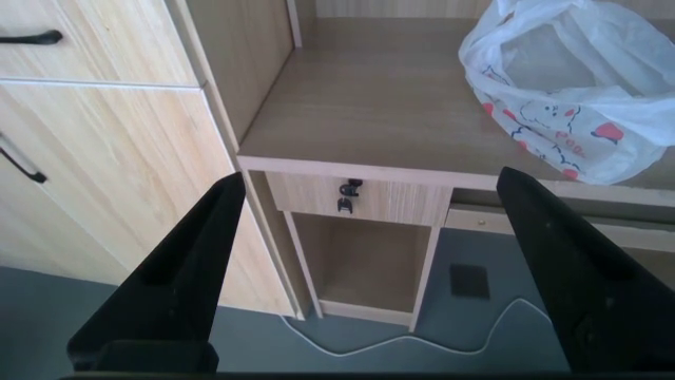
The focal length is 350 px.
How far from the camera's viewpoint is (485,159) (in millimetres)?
475

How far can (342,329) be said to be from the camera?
1.02m

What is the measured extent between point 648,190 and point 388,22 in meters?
0.55

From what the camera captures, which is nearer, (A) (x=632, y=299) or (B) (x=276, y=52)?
(A) (x=632, y=299)

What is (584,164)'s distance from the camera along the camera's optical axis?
411mm

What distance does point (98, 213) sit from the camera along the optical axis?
0.71 m

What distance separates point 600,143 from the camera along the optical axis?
15.85 inches

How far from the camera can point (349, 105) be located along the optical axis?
569 mm

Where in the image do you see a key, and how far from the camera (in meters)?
(346,196), 0.547 meters

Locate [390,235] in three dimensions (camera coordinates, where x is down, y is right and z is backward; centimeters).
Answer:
(10.9, 15.8, -105.3)

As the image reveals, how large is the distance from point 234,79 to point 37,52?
0.774 ft

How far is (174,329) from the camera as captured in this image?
0.08 metres

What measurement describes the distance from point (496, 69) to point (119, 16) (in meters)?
0.52

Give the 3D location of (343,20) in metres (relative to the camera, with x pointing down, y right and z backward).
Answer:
(-0.392, 0.010, -0.754)

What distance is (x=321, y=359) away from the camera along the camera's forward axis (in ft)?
3.21

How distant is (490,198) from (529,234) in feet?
1.53

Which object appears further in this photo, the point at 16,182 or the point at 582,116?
the point at 16,182

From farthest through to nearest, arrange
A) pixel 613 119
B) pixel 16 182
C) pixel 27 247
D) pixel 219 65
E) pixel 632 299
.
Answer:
pixel 27 247
pixel 16 182
pixel 219 65
pixel 613 119
pixel 632 299

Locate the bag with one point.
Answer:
(574,84)
